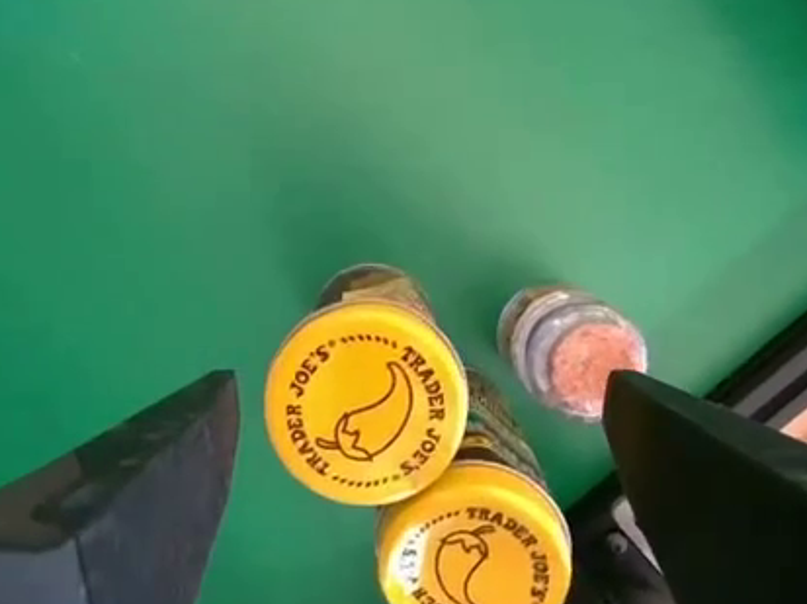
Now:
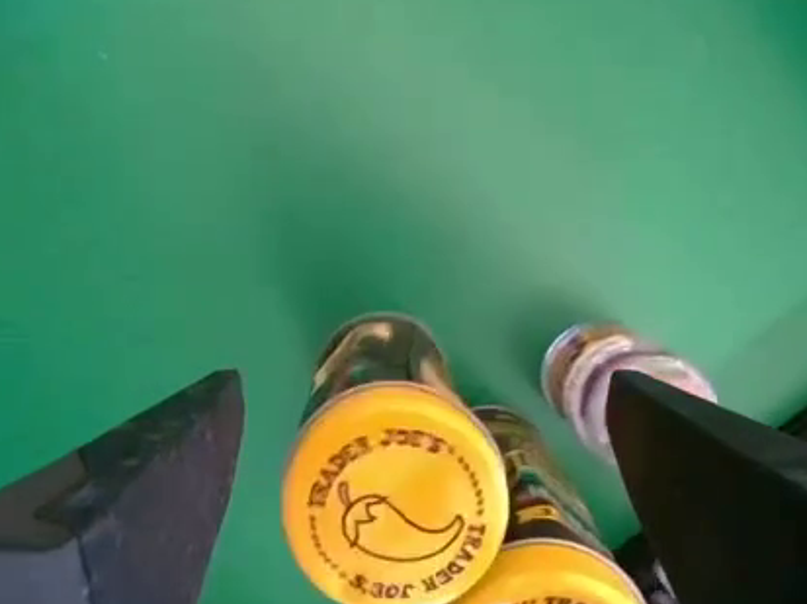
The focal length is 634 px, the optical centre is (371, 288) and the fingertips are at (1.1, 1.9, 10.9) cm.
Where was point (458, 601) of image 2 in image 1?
[406, 501]
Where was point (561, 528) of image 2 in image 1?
[496, 456]
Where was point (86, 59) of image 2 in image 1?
[70, 63]
